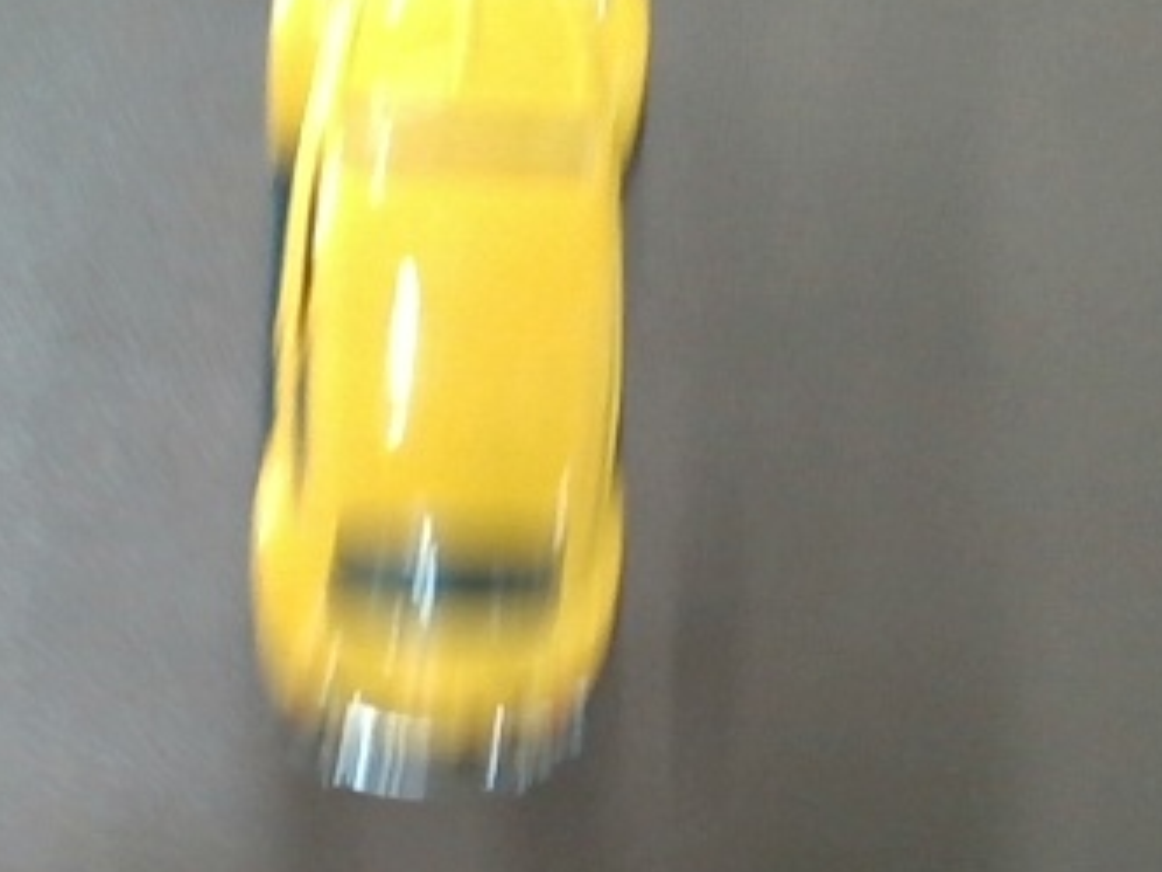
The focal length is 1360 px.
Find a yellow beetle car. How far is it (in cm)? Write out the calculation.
Position in the image: (460, 26)
Edges: (271, 330), (621, 349)
Size in pixels = √((621 − 271)² + (349 − 330)²) = 351 px
Physical size ≈ 3.9 cm
Depth = focal length × physical size / size in pixels = 1360 × 3.9 / 351 = 15.1 cm
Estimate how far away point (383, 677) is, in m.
0.144
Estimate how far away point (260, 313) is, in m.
0.184
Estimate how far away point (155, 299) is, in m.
0.183
